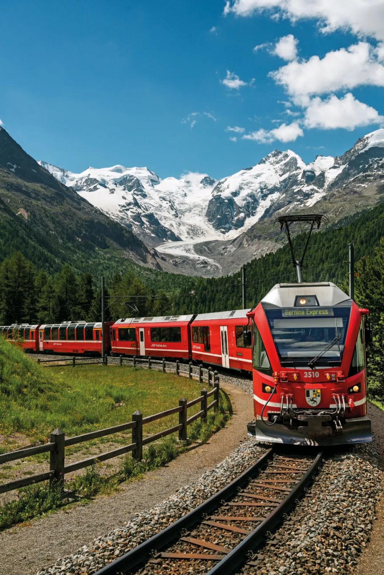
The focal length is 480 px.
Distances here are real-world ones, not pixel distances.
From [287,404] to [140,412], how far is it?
3.37 meters

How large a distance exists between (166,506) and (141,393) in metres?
15.1

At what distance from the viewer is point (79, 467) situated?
30.4 feet

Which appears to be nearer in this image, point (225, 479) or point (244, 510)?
point (244, 510)

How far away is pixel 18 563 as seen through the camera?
632cm

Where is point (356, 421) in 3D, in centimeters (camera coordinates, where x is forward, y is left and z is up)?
(1047, -363, -296)

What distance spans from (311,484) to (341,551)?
2.60m

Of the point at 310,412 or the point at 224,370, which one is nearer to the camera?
the point at 310,412

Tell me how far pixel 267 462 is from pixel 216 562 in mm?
4686

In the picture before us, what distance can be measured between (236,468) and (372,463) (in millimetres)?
2969

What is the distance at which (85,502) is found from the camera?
8773 millimetres

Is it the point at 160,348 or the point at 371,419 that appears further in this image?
the point at 160,348

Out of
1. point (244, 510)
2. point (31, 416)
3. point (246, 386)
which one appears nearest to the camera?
point (244, 510)

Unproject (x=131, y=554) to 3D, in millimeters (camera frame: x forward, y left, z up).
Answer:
(6023, 768, -3386)

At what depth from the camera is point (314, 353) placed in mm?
10875

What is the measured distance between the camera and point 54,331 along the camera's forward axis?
51906 millimetres

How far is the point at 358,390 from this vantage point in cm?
1074

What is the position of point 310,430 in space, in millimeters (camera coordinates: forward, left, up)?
(10266, -2569, -3083)

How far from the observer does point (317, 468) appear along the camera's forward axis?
9789 millimetres

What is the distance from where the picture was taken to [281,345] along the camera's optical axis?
11.2 meters

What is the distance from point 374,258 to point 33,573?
4806 centimetres

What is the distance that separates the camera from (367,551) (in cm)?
654

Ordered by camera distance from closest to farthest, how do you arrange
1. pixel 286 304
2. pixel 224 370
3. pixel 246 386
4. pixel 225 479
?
pixel 225 479
pixel 286 304
pixel 246 386
pixel 224 370
